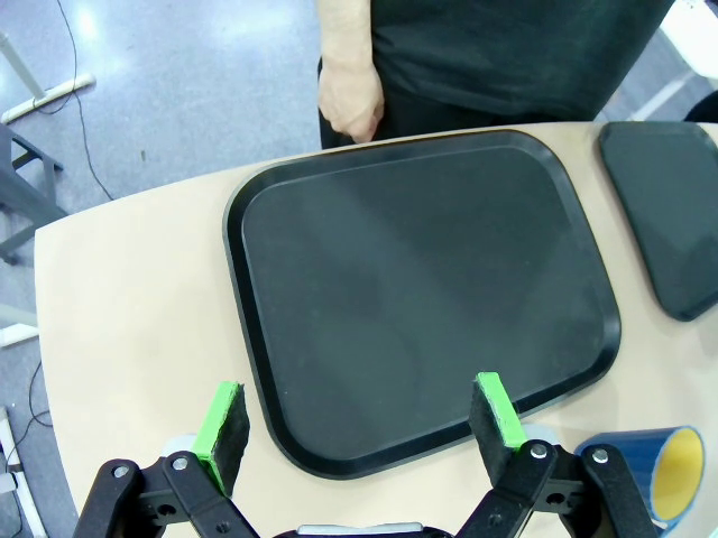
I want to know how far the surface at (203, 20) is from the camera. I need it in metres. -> 1.461 metres
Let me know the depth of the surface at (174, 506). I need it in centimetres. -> 8.8 centimetres
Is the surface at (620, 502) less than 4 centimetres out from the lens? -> no
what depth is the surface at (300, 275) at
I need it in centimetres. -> 33.0 centimetres
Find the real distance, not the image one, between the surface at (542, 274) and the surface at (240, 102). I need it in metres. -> 1.338 metres
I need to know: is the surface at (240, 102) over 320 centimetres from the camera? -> no
